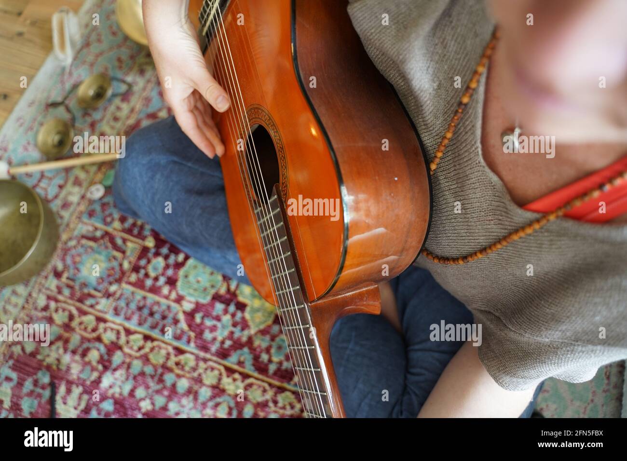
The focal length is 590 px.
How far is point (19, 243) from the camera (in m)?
0.867
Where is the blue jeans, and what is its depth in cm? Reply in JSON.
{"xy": [211, 239], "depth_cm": 76.7}
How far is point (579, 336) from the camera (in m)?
0.476
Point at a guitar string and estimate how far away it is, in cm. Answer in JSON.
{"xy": [270, 215], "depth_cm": 59.9}
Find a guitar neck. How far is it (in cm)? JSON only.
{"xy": [296, 315], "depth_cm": 60.2}
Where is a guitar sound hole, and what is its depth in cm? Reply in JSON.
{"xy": [261, 162], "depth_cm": 62.7}
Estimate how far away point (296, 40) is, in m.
0.520
